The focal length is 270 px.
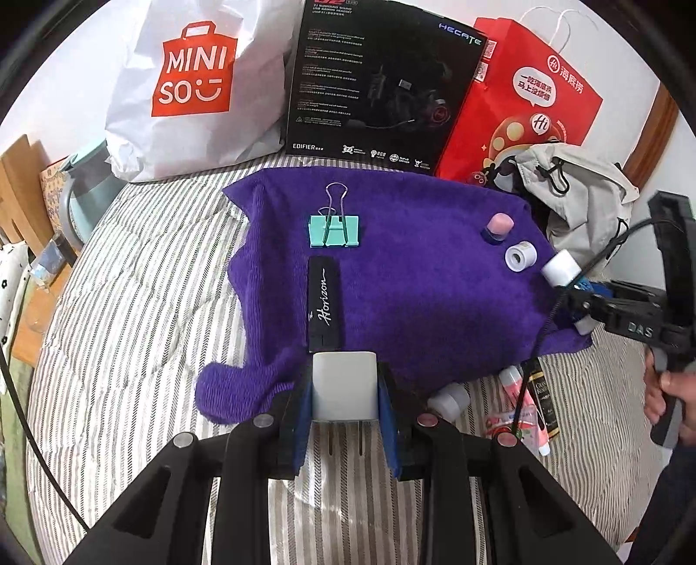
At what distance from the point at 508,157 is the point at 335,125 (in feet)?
0.79

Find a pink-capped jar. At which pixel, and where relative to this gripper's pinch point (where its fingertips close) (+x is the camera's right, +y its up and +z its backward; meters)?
(499, 227), offset (0.175, 0.118, -0.125)

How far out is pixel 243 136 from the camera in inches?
9.70

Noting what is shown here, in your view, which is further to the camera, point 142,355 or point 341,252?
point 341,252

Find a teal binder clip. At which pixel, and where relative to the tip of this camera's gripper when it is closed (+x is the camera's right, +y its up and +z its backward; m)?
[334,229], offset (-0.008, 0.096, -0.090)

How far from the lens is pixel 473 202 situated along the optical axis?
289mm

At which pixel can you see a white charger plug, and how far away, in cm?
(345, 385), 10.7 cm

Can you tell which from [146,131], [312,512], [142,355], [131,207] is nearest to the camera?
[312,512]

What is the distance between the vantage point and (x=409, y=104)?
25.3 cm

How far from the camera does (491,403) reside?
0.18 m

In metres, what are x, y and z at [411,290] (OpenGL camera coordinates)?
(0.055, 0.009, -0.215)

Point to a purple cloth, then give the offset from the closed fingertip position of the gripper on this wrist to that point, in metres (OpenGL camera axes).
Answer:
(413,278), offset (0.060, 0.054, -0.092)

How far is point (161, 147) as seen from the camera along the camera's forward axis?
20.6 cm

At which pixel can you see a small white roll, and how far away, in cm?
[521,257], 24.1 cm

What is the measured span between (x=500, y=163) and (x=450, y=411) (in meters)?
0.34

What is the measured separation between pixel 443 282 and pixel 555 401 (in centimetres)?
16.6

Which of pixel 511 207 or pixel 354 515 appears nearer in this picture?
pixel 354 515

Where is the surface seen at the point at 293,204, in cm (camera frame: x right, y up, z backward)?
(-4.7, 9.1, -23.5)

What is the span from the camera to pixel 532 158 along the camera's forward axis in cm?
24.4

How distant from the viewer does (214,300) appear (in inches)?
7.37

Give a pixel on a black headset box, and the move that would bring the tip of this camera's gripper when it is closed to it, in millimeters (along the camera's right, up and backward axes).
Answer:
[383, 83], offset (46, 288, -100)

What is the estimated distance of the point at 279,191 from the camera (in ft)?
0.73

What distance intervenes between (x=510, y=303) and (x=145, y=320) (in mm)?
328
